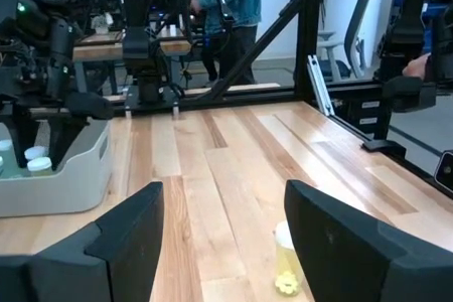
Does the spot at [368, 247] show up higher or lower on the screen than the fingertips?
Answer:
lower
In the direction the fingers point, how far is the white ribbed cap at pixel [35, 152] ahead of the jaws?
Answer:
~29.4 cm
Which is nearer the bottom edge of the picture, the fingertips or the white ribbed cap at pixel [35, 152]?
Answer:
the fingertips
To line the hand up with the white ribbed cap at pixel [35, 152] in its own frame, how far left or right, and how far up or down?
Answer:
22.2 cm left; 10.6 cm down
